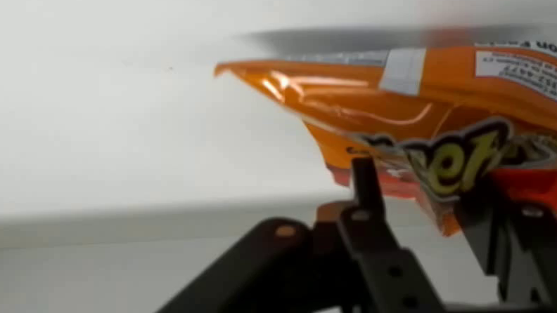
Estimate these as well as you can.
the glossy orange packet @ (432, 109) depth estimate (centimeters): 13
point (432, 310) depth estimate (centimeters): 9
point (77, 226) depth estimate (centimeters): 38
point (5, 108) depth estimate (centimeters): 22
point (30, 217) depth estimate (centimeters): 37
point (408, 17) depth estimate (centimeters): 16
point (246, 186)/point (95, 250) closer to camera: point (246, 186)
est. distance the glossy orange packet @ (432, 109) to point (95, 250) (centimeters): 36
